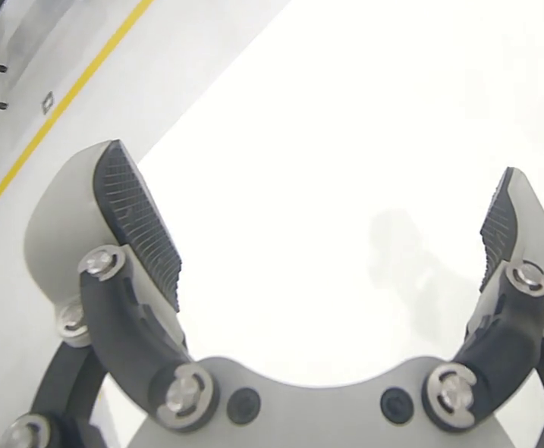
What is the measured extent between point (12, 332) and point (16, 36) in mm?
2055

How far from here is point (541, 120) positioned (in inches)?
7.52

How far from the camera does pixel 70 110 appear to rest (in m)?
2.04

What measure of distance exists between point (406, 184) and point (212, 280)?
0.19m

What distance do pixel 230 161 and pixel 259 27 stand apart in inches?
45.10

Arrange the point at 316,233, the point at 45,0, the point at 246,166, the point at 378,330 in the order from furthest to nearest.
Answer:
1. the point at 45,0
2. the point at 246,166
3. the point at 316,233
4. the point at 378,330

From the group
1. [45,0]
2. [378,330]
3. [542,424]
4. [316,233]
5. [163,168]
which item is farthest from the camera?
[45,0]

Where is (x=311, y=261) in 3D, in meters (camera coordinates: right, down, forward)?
(0.031, 0.029, 0.287)

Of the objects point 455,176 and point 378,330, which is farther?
point 378,330

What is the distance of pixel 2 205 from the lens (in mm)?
2456

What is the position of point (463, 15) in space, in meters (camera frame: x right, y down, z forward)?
(0.134, -0.145, 0.216)

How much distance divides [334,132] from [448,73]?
0.10 metres

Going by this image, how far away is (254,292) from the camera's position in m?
0.32

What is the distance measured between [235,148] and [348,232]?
0.14m

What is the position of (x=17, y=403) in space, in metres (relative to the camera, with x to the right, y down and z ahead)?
(-1.262, 0.888, 2.103)

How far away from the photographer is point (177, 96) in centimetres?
150.9

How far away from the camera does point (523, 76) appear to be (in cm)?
19.6

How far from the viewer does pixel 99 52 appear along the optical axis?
1.93m

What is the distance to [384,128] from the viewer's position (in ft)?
0.83

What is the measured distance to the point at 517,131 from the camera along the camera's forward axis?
20.0cm

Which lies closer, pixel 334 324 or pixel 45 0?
pixel 334 324

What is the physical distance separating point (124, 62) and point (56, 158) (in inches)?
26.75

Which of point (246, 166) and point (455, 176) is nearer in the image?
point (455, 176)
